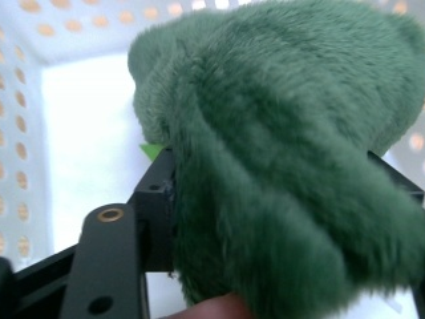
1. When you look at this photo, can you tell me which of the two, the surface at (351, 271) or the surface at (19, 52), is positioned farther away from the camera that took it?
the surface at (19, 52)
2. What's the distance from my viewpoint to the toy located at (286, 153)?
roughly 72 millimetres
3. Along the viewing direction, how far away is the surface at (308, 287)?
roughly 61 millimetres
